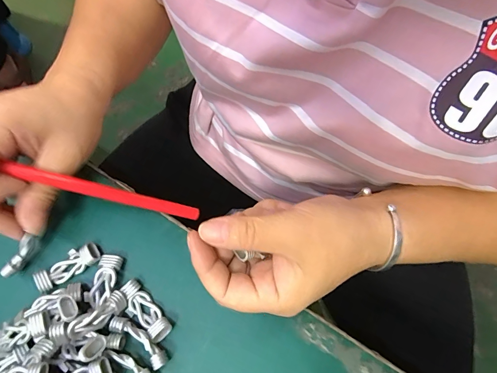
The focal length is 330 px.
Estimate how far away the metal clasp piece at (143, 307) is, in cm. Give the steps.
Edge pixels: (122, 287), (166, 335)
Actual size: about 4.5 cm
Size in pixels = sqrt((166 - 122)^2 + (335 - 287)^2) = 65 px
Distance from the camera = focal length * actual size / size in pixels = 330 * 4.5 / 65 = 22.8 cm
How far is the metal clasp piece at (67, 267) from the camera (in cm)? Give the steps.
Edge pixels: (36, 287), (98, 246)
Actual size: about 5.3 cm
Size in pixels = sqrt((98 - 36)^2 + (287 - 246)^2) = 74 px
Distance from the camera = focal length * actual size / size in pixels = 330 * 5.3 / 74 = 23.6 cm
